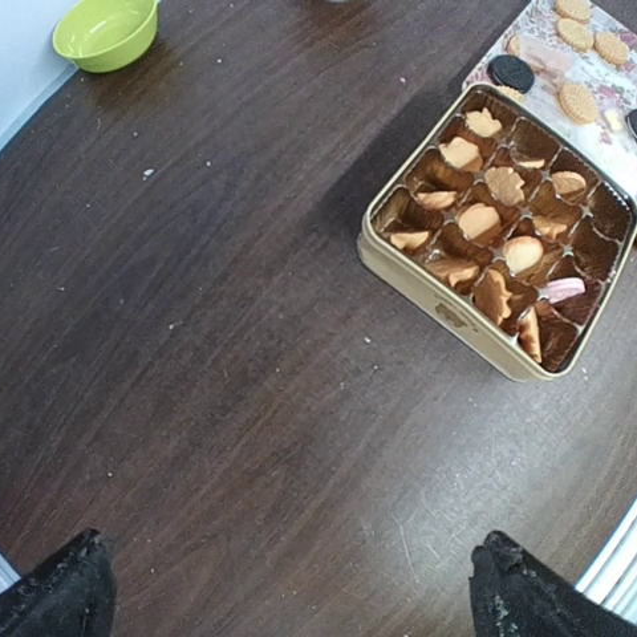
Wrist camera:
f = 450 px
20 inches forward along the gripper axis — would that still leave it short of the tan tin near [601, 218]?
No
left or right of the gripper, the tan tin?
Going by the photo, right.
In the hand cam, gripper up or down to aim squarely at the tan tin?
Up, as the camera sees it.
